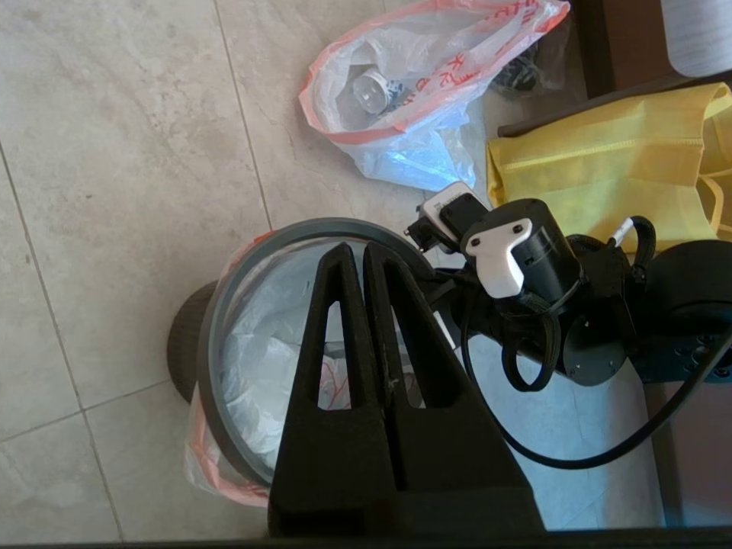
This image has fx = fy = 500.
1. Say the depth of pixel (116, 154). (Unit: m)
0.608 metres from the camera.
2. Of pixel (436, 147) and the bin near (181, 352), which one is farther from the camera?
Pixel (436, 147), it's more distant.
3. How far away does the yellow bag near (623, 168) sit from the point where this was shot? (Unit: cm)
Somewhere near 81.2 centimetres.
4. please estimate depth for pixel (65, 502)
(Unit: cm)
It's roughly 55.8 centimetres from the lens.
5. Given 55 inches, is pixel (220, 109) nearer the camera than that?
yes
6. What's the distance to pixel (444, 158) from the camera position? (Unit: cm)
That's 74.4 centimetres.
